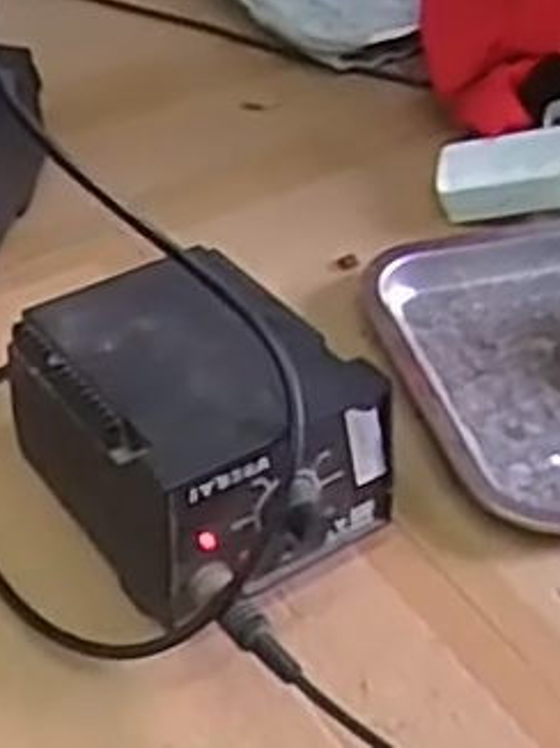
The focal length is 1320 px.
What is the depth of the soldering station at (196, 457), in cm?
57.4
